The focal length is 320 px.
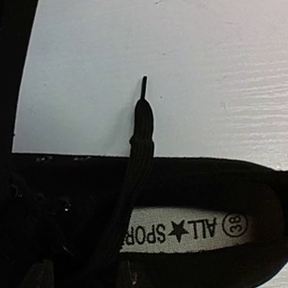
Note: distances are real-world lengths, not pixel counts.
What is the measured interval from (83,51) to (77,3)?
0.161ft

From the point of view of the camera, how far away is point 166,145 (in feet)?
0.62

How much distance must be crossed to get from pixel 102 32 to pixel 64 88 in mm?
51

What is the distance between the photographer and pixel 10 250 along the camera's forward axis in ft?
0.45

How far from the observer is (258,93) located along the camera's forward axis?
7.58 inches

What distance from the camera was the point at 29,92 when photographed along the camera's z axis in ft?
0.70

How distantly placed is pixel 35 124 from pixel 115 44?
0.08m

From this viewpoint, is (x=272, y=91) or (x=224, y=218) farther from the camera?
(x=272, y=91)

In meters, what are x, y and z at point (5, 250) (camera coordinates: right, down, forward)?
(-0.064, 0.053, 0.138)

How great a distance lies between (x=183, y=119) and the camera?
7.62 inches

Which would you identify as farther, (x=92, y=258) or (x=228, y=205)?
(x=228, y=205)

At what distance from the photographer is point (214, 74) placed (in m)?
0.20

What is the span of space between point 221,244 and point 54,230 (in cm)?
8.0

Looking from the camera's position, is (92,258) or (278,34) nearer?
(92,258)

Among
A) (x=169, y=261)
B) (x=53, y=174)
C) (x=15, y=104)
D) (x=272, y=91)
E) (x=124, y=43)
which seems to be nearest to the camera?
(x=15, y=104)

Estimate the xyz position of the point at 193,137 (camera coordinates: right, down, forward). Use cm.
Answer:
(2.9, -0.3, 18.9)

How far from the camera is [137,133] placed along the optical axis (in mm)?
191

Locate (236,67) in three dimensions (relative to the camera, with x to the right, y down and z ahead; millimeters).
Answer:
(61, -48, 200)

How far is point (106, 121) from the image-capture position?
7.82 inches

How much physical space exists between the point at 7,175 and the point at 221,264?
3.40 inches

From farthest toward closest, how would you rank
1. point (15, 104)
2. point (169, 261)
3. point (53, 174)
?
point (53, 174) → point (169, 261) → point (15, 104)

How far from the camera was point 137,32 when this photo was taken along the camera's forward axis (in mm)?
218
